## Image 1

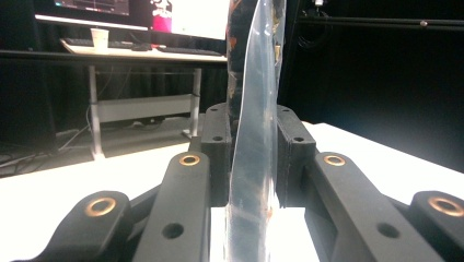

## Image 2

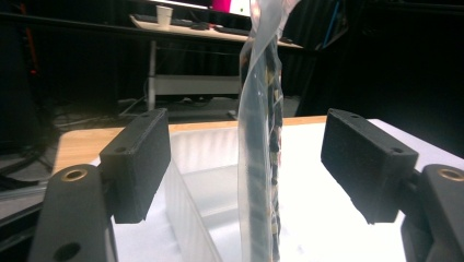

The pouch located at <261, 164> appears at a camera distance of 0.3 ft.
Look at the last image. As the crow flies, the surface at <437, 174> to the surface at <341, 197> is 1.0 ft.
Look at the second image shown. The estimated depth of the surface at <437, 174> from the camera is 0.2 ft.
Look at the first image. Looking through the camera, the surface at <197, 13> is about 5.4 ft away.
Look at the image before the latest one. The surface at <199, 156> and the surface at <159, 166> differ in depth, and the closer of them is the surface at <199, 156>.
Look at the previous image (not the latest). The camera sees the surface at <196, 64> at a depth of 4.0 ft.
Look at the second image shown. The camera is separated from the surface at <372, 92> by 4.4 ft.
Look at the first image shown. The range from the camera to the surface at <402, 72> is 3.6 ft.
